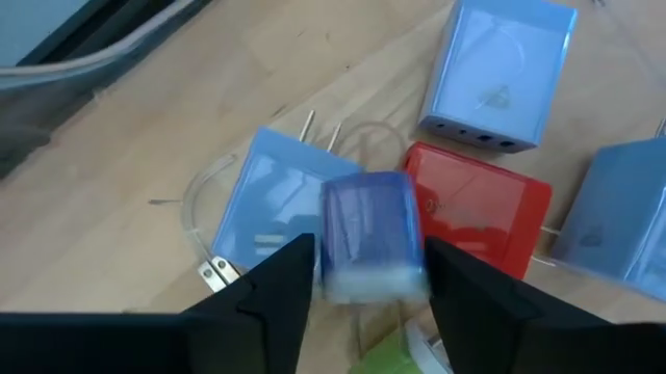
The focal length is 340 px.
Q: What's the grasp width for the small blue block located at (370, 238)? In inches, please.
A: Approximately 1.2 inches.
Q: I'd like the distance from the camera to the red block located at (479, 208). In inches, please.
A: Approximately 5.1 inches.
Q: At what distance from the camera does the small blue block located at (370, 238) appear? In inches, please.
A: Approximately 3.9 inches.
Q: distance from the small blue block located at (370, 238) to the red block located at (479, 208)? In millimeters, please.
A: Approximately 55 millimeters.
